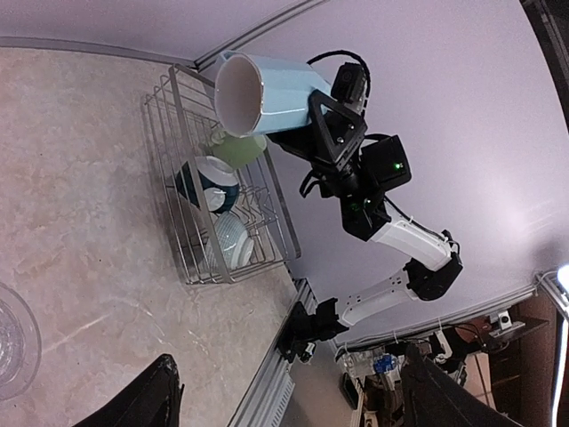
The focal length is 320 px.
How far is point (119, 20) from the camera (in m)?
0.459
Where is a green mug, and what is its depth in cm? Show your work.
Location: (237, 151)
Edges: (209, 146), (261, 153)
Span in pixels = sqrt((261 - 209)^2 + (153 - 146)^2) = 52 px
True span ≈ 11.6 cm
Distance = focal length * true span / span in pixels = 320 * 11.6 / 52 = 71.4 cm
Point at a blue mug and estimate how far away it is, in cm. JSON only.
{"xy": [263, 92], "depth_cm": 25.9}
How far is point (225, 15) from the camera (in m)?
0.643
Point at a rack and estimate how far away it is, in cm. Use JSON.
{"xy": [182, 122], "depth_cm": 47.5}
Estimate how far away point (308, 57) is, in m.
0.781
